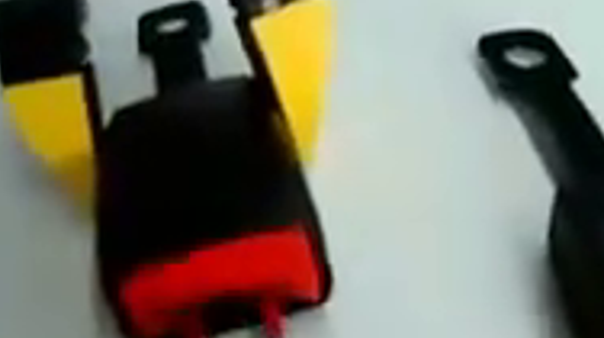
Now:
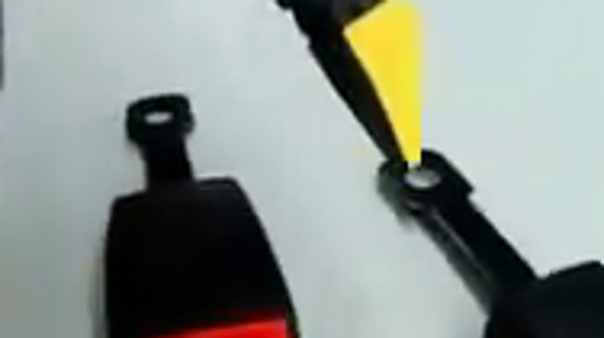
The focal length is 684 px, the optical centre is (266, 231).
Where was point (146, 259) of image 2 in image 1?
[143, 177]
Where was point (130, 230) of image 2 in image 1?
[124, 146]
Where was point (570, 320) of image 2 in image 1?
out of view
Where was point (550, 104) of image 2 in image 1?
out of view
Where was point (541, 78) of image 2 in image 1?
out of view
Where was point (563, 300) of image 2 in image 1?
out of view
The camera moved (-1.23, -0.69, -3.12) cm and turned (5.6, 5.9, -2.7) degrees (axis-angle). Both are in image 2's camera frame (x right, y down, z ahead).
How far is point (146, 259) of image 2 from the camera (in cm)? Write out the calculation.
Match in image 1: (143, 177)
Lens distortion: small
With the camera's turn undone = (143, 177) rotated by (-5.6, -5.9, 2.7) degrees = (70, 236)
Disparity in x = 70 − 146 = -76 px
Pixels from centre = 70 − 266 = -196 px
Depth = (focal length × move right − pixels from centre × move ahead) / disparity = (684 × (-1.23) − (-196) × (-3.12)) / (-76) = (-841.32 − 611.52) / (-76) = -1452.84 / (-76) = 19.1 cm
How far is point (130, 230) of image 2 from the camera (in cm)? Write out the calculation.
Match in image 1: (124, 146)
Lens distortion: small
With the camera's turn undone = (124, 146) rotated by (-5.6, -5.9, 2.7) degrees = (53, 204)
Disparity in x = 53 − 130 = -77 px
Pixels from centre = 53 − 266 = -213 px
Depth = (focal length × move right − pixels from centre × move ahead) / disparity = (684 × (-1.23) − (-213) × (-3.12)) / (-77) = (-841.32 − 664.56) / (-77) = -1505.88 / (-77) = 19.6 cm
